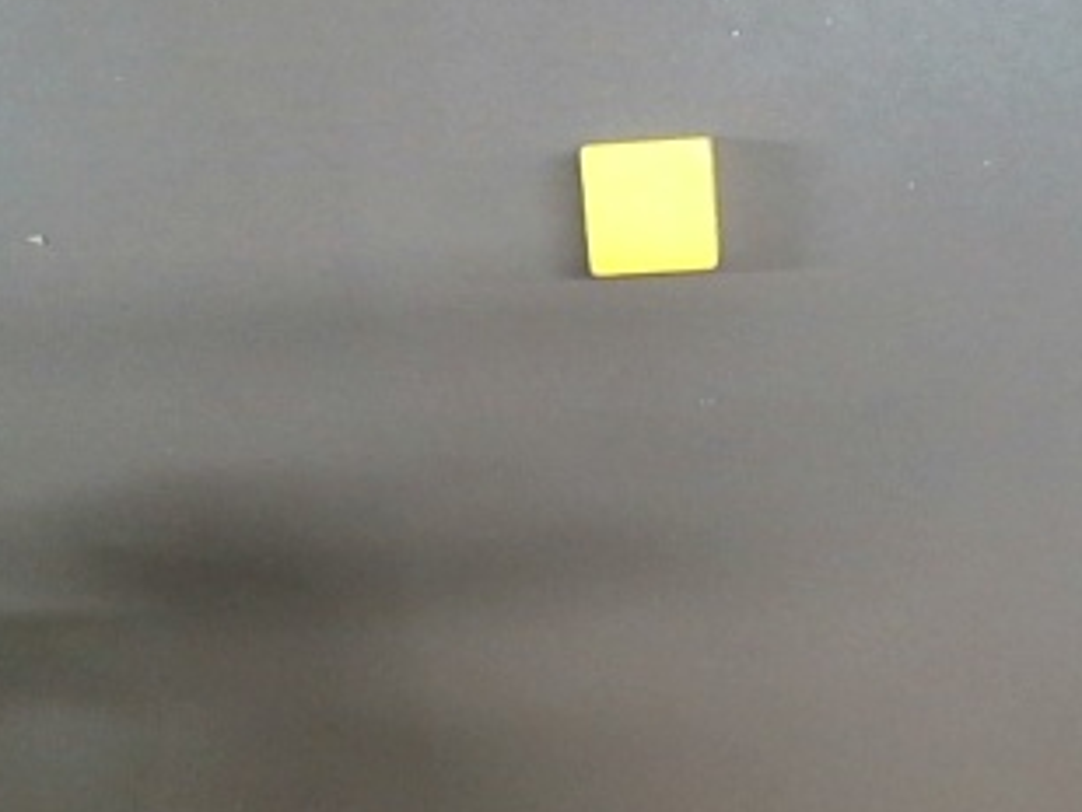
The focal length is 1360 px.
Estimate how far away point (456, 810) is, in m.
0.642
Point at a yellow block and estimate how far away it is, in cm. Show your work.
Position in the image: (646, 187)
Edges: (587, 212), (716, 202)
Size in the image = sqrt((716 - 587)^2 + (212 - 202)^2) = 129 px
Physical size: about 5.1 cm
Distance from the camera = focal length * physical size / size in the image = 1360 * 5.1 / 129 = 53.8 cm
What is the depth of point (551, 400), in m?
0.589
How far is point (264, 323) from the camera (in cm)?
58.4
